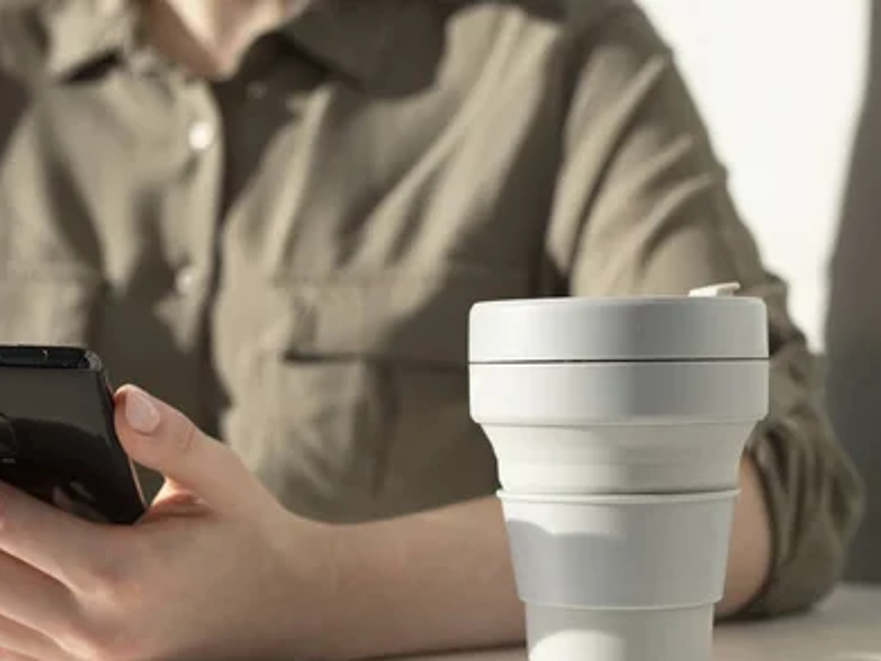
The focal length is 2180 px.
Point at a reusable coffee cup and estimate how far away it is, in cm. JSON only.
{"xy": [619, 480], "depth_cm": 65.8}
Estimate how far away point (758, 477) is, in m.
0.89
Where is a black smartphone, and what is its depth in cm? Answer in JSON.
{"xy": [12, 419], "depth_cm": 68.1}
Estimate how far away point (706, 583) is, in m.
0.68
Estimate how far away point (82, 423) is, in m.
0.68
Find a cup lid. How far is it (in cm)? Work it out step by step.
Position in the image: (621, 329)
Endpoints: (470, 331), (767, 324)
Size in the image = sqrt((767 - 470)^2 + (331 - 324)^2) = 297 px
Actual size: about 8.7 cm
Depth = focal length * actual size / size in the image = 2180 * 8.7 / 297 = 63.9 cm
